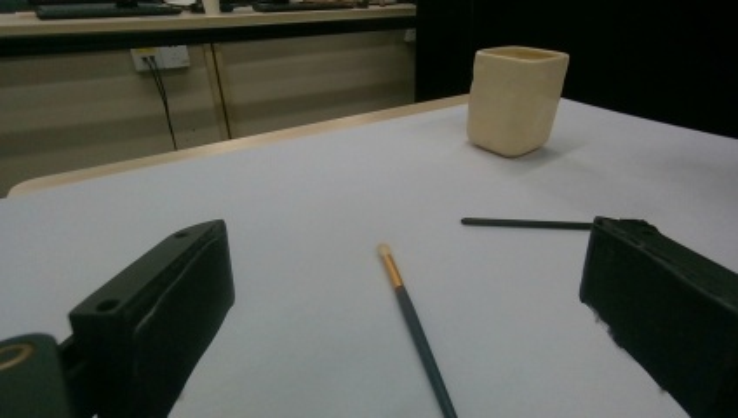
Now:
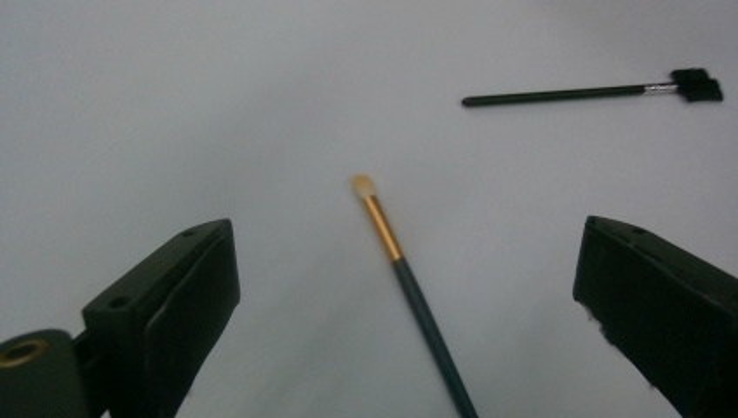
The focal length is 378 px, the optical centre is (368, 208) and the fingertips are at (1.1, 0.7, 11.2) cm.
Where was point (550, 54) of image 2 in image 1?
[527, 204]
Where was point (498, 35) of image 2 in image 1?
[489, 193]
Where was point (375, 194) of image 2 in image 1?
[390, 253]
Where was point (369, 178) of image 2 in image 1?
[388, 245]
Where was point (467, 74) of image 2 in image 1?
[465, 209]
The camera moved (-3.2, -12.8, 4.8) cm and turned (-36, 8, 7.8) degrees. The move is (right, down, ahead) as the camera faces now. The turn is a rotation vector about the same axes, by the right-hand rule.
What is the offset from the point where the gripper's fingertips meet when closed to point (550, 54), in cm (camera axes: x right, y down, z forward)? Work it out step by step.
In image 1: (527, 204)
Lens distortion: small
Without the rotation = (527, 204) rotated by (36, -8, -7.8) degrees = (478, -90)
Shift in y = -90 - 54 = -144 px
Pixels from centre = -90 - 208 = -298 px
Depth = (focal length * move down - pixels from centre * move ahead) / shift = (378 * (-12.8) - (-298) * 4.8) / (-144) = (-4838.4 - (-1430.4)) / (-144) = -3408 / (-144) = 23.7 cm
Right of the camera ~ 11.6 cm
Down from the camera ~ -9.7 cm
Offset = (right, down, depth) - fingertips = (11.6, -9.7, 23.7) - (1.1, 0.7, 11.2) = (10.5, -10.4, 12.5) cm
Between the fingers? no
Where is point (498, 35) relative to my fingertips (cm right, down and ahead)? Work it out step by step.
In image 1: (489, 193)
Lens distortion: small
Without the rotation = (489, 193) rotated by (36, -8, -7.8) degrees = (434, -102)
Shift in y = -102 - 35 = -137 px
Pixels from centre = -102 - 208 = -310 px
Depth = (focal length * move down - pixels from centre * move ahead) / shift = (378 * (-12.8) - (-310) * 4.8) / (-137) = (-4838.4 - (-1488)) / (-137) = -3350.4 / (-137) = 24.5 cm
Right of the camera = (x - centre x) * depth / focal length = (498 - 368) * 24.5 / 378 = 8.4 cm
Down from the camera = (y - centre y) * depth / focal length = (35 - 208) * 24.5 / 378 = -11.2 cm
Offset = (right, down, depth) - fingertips = (8.4, -11.2, 24.5) - (1.1, 0.7, 11.2) = (7.3, -11.9, 13.3) cm
Between the fingers? no
